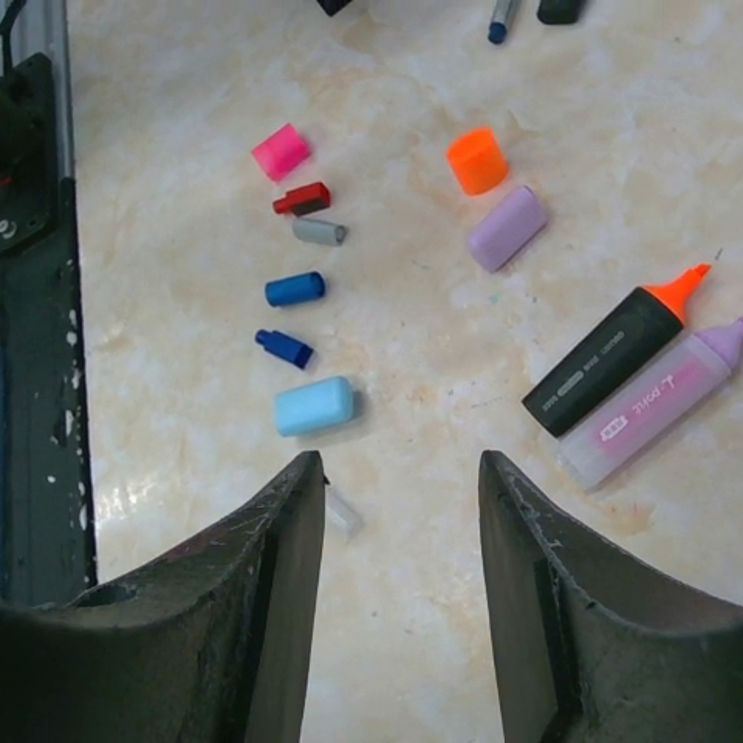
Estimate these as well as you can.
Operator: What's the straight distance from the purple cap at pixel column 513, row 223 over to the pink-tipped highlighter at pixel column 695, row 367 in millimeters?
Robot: The distance is about 111 millimeters.
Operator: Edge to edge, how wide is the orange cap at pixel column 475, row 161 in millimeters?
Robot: Close to 26 millimeters.
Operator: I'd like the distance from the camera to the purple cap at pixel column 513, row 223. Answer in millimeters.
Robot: Approximately 326 millimeters.
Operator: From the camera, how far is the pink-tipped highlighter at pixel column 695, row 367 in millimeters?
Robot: Close to 274 millimeters.
